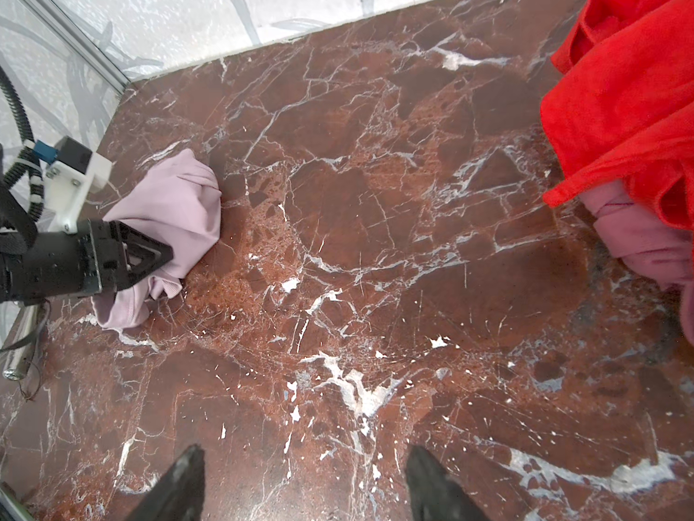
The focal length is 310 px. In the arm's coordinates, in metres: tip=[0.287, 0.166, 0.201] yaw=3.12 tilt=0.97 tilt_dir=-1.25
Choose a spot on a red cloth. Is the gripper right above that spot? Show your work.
Red cloth: pixel (662, 144)
Where the gripper would land: (401, 441)
Gap right in the image ~ 0.167 m
Gap up in the image ~ 0.137 m
Image right, in the arm's axes = (cos(yaw), sin(yaw)) = (cos(3.12), sin(3.12)) = (-1.000, 0.022)
Image up, in the arm's axes = (-sin(yaw), cos(yaw)) = (-0.022, -1.000)
Move = gap right * image right + gap up * image up = 0.167 * (-1.000, 0.022) + 0.137 * (-0.022, -1.000) = (-0.170, -0.133) m
New position = tip + move = (0.287, 0.166) + (-0.170, -0.133) = (0.117, 0.033) m
Length of the move = sqrt((-0.170)**2 + (-0.133)**2) = 0.216 m
Lined up (within 0.02 m)? 0.216 >= 0.02, so no
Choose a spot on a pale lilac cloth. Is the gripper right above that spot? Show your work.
Pale lilac cloth: pixel (176, 202)
Where the gripper would land: (401, 441)
Gap right in the image ~ -0.221 m
Gap up in the image ~ 0.246 m
Image right, in the arm's axes = (cos(yaw), sin(yaw)) = (cos(3.12), sin(3.12)) = (-1.000, 0.022)
Image up, in the arm's axes = (-sin(yaw), cos(yaw)) = (-0.022, -1.000)
Move = gap right * image right + gap up * image up = -0.221 * (-1.000, 0.022) + 0.246 * (-0.022, -1.000) = (0.216, -0.251) m
New position = tip + move = (0.287, 0.166) + (0.216, -0.251) = (0.503, -0.085) m
Length of the move = sqrt(0.216**2 + (-0.251)**2) = 0.331 m
Lined up (within 0.02 m)? 0.331 >= 0.02, so no
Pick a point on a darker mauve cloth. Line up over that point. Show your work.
Darker mauve cloth: pixel (648, 241)
Where the gripper would land: (401, 441)
Gap right in the image ~ 0.172 m
Gap up in the image ~ 0.108 m
Image right, in the arm's axes = (cos(yaw), sin(yaw)) = (cos(3.12), sin(3.12)) = (-1.000, 0.022)
Image up, in the arm's axes = (-sin(yaw), cos(yaw)) = (-0.022, -1.000)
Move = gap right * image right + gap up * image up = 0.172 * (-1.000, 0.022) + 0.108 * (-0.022, -1.000) = (-0.174, -0.104) m
New position = tip + move = (0.287, 0.166) + (-0.174, -0.104) = (0.113, 0.062) m
Length of the move = sqrt((-0.174)**2 + (-0.104)**2) = 0.203 m
Lined up already (within 0.02 m)? 0.203 >= 0.02, so no
